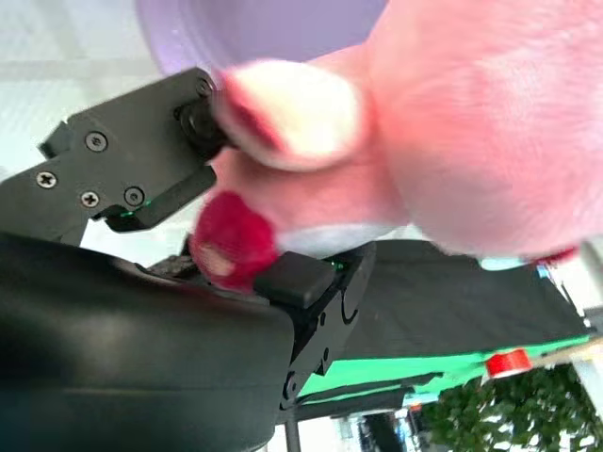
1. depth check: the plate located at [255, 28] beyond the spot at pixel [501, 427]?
No.
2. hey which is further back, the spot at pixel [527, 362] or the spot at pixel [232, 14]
The spot at pixel [527, 362].
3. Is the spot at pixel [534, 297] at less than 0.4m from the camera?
No.
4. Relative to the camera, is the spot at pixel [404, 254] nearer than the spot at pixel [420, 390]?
Yes.
